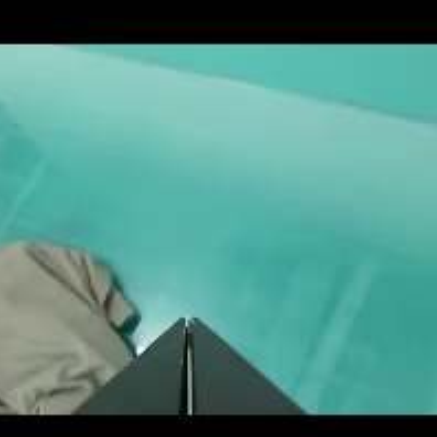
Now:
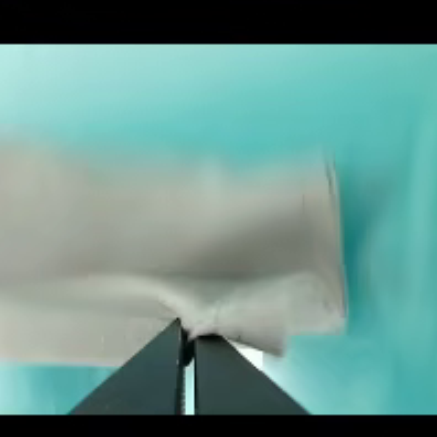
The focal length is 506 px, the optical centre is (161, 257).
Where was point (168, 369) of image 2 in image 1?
on the gripper
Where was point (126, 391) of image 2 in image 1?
on the gripper
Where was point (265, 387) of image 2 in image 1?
on the gripper
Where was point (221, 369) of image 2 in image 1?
on the gripper
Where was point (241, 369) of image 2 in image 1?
on the gripper
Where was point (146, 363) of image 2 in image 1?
on the gripper
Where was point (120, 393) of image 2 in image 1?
on the gripper
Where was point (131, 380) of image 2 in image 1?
on the gripper
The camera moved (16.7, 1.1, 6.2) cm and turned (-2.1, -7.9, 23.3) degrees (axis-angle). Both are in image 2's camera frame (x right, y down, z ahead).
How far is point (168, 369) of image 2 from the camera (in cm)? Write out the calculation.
In image 1: it moves with the camera, so can't triangulate
Depth ≈ 12.5 cm
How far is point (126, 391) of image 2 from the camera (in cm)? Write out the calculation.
In image 1: it moves with the camera, so can't triangulate
Depth ≈ 11.3 cm
